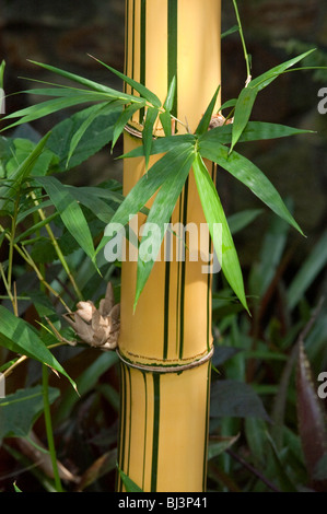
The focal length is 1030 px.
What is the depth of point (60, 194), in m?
1.00
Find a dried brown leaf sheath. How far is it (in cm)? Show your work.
Pixel: (97, 322)
Opposite edges: (97, 347), (109, 282)
Size in the image = √((109 - 97)² + (347 - 282)²) = 66 px
Actual size ≈ 6.9 cm
Distance from the camera = focal length · actual size / size in the image = 1030 · 6.9 / 66 = 107.7 cm
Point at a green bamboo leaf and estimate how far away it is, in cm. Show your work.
Pixel: (162, 215)
Opposite edges: (135, 306), (188, 145)
Size in the image = √((188 - 135)² + (306 - 145)²) = 169 px
Actual size ≈ 15.4 cm
Distance from the camera = focal length · actual size / size in the image = 1030 · 15.4 / 169 = 93.9 cm
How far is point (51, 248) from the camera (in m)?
1.17
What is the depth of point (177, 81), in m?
1.03
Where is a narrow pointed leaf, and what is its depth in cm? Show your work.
Pixel: (225, 234)
Opposite edges: (197, 154), (247, 310)
Size in the image = √((247 - 197)² + (310 - 154)²) = 164 px
Actual size ≈ 15.1 cm
Distance from the camera = focal length · actual size / size in the image = 1030 · 15.1 / 164 = 94.8 cm
